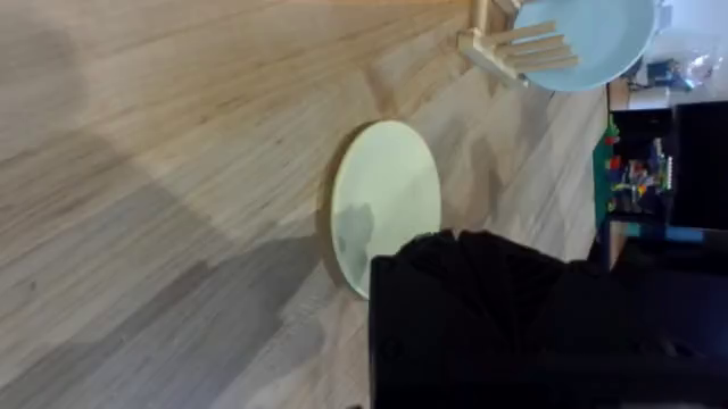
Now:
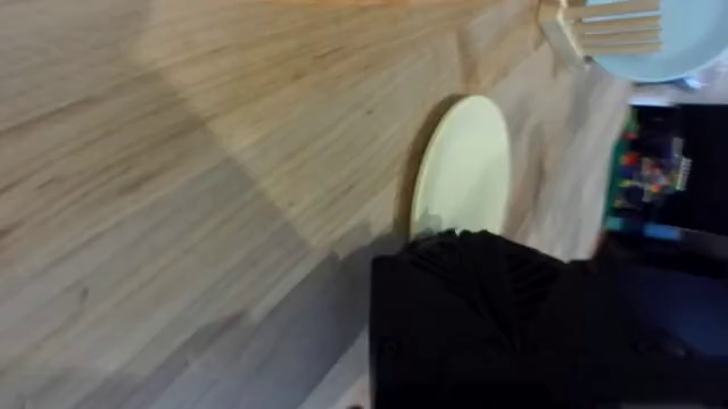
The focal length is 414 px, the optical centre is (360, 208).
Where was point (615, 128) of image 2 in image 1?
[594, 134]
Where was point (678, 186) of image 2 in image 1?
[669, 185]
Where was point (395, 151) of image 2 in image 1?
[311, 172]
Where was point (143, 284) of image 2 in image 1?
[81, 280]
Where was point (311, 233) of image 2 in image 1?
[231, 240]
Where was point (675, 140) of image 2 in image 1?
[657, 140]
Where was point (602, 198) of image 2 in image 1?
[592, 202]
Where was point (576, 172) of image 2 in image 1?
[544, 179]
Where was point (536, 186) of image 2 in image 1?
[490, 195]
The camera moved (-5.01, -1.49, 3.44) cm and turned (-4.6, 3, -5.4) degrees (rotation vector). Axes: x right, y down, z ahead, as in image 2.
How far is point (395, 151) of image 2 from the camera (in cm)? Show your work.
In image 1: (311, 172)
Lens distortion: small
Corrected for the turn = (311, 172) rotated by (4.6, -3, 5.4) degrees = (294, 132)
Disparity in x = 294 − 395 = -101 px
Pixels from centre = 294 − 360 = -66 px
Depth = (focal length × move right − pixels from centre × move ahead) ÷ disparity = (414 × (-5.01) − (-66) × 3.44) ÷ (-101) = (-2074.14 − (-227.04)) ÷ (-101) = -1847.1 ÷ (-101) = 18.3 cm
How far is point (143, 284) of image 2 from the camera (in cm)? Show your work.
In image 1: (81, 280)
Lens distortion: small
Corrected for the turn = (81, 280) rotated by (4.6, -3, 5.4) degrees = (47, 220)
Disparity in x = 47 − 143 = -96 px
Pixels from centre = 47 − 360 = -313 px
Depth = (focal length × move right − pixels from centre × move ahead) ÷ disparity = (414 × (-5.01) − (-313) × 3.44) ÷ (-96) = (-2074.14 − (-1076.72)) ÷ (-96) = -997.42 ÷ (-96) = 10.4 cm
